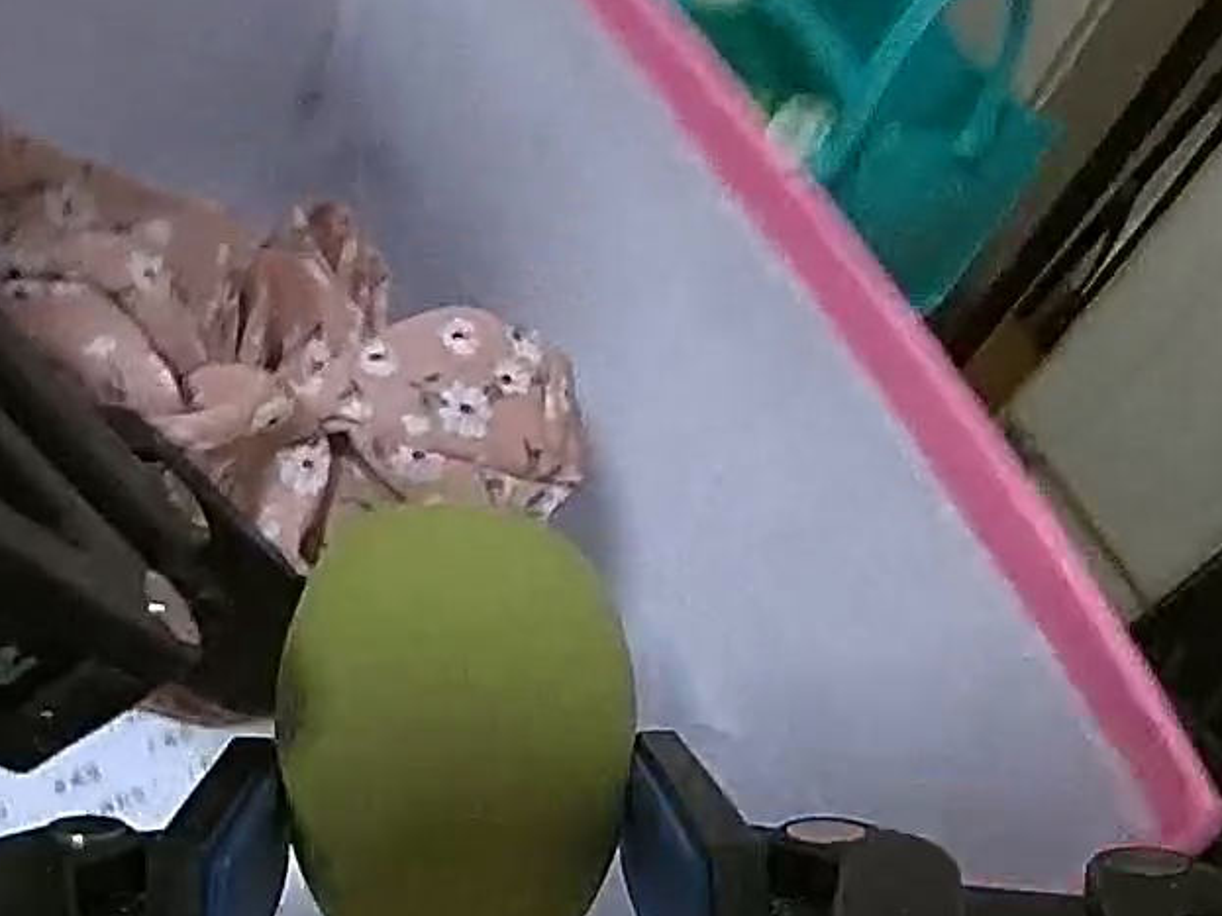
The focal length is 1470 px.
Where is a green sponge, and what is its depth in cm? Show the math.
Position in the image: (454, 709)
Opposite edges: (283, 773), (626, 773)
Span in pixels = 626 - 283 = 343 px
Real span: about 3.3 cm
Distance from the camera = focal length * real span / span in pixels = 1470 * 3.3 / 343 = 14.1 cm
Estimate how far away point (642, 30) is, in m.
0.20
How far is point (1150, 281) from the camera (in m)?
0.88
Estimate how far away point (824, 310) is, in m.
0.18
